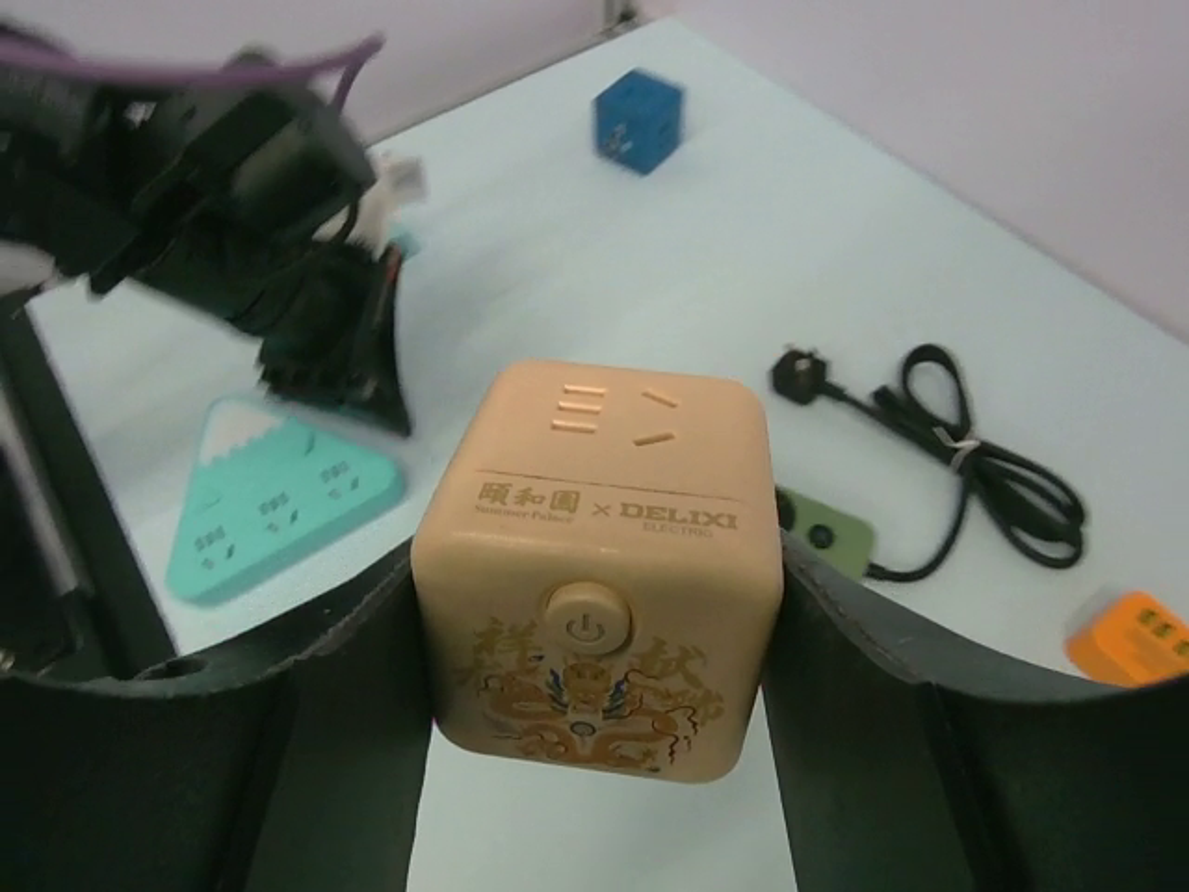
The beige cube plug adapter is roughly 54 mm across.
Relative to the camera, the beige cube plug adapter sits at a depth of 104 mm.
